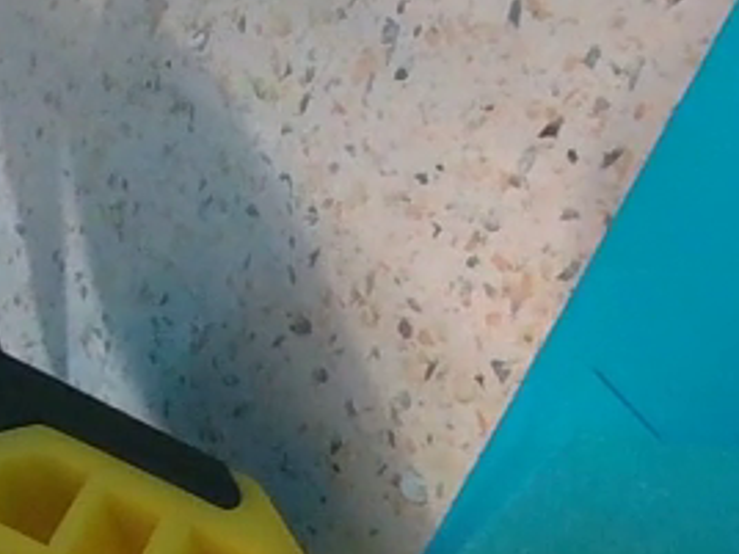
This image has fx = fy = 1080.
> What is the distance between the point at (144,108) and the point at (92,450), measured point to point, in centimetres? Round it. Format: JSON
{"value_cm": 8}
> What is the distance between the point at (45,508) and the point at (301,133), measured point to point, in centimetres? Round it. Format: JSON
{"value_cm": 6}
> What is the distance between the point at (577,224) and the point at (230,406), measured point to point, in centimetres? Round it. Format: JSON
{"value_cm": 7}
> Between the point at (398,409) and the point at (230,406), which is nearer the lens? Format: JSON
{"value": "point at (398,409)"}
> Could you estimate how much farther the point at (144,108) is from the camera than the point at (92,450), in centimetres? Round it. Format: JSON
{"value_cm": 6}
> Under 20 cm from the camera, the point at (577,224)? Format: JSON
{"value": true}
